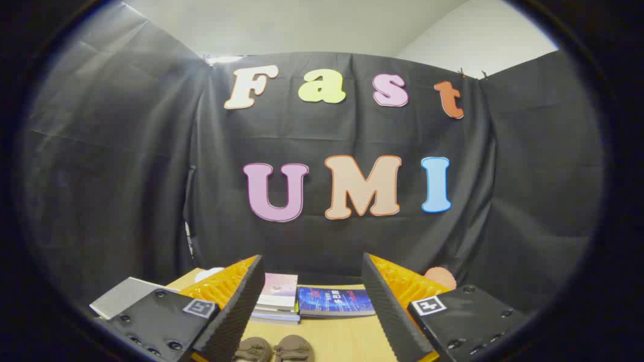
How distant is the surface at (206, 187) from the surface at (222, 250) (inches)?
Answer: About 15.0 in
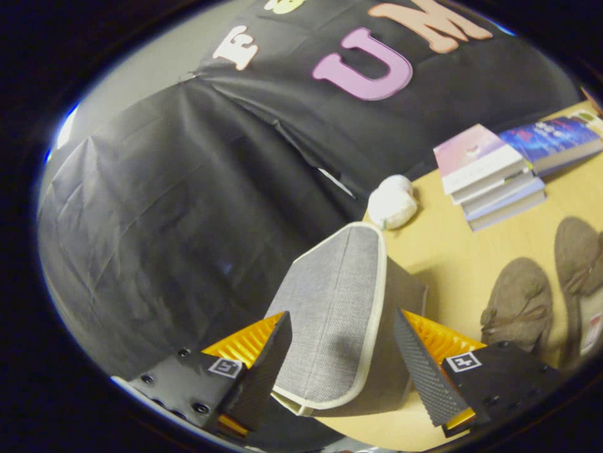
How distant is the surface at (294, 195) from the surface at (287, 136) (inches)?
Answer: About 12.9 in
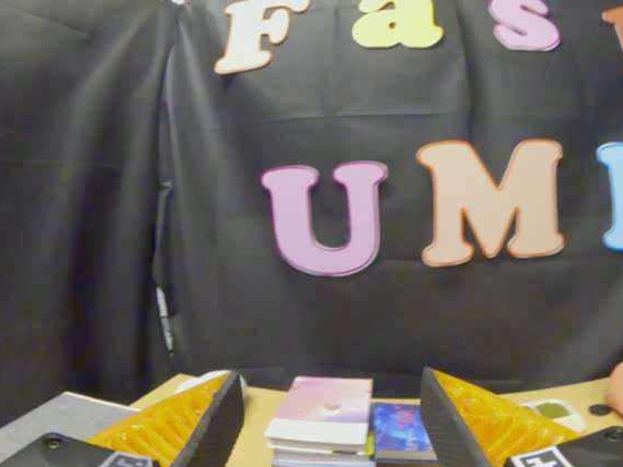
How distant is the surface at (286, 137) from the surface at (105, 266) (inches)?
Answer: About 23.9 in
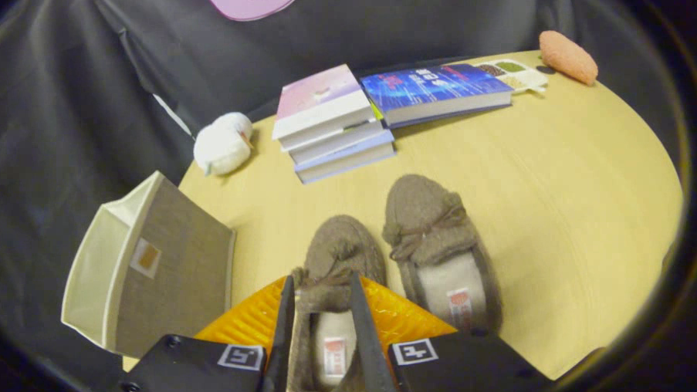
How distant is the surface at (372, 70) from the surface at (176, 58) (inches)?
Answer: About 25.4 in
